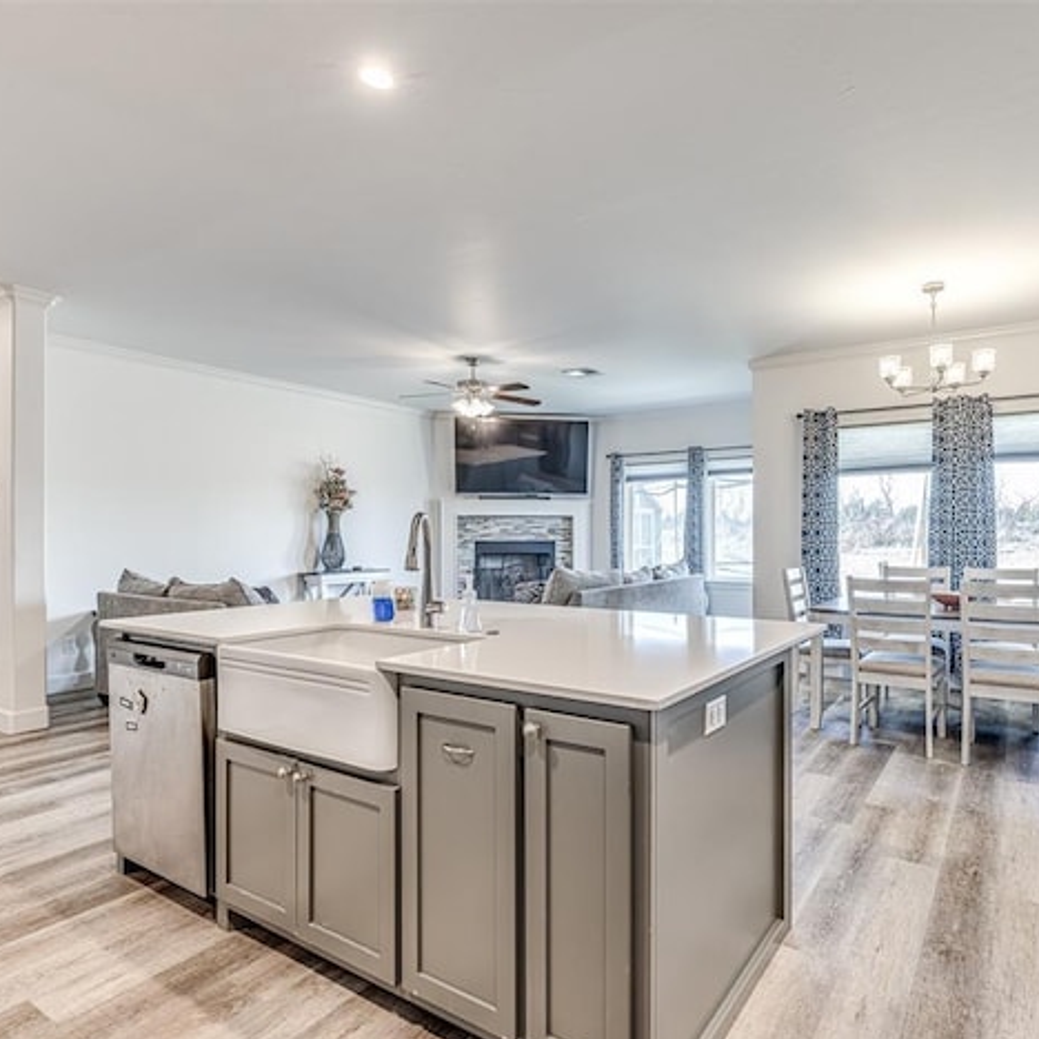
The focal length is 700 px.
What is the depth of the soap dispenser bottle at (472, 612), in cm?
243.2
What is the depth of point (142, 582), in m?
4.93
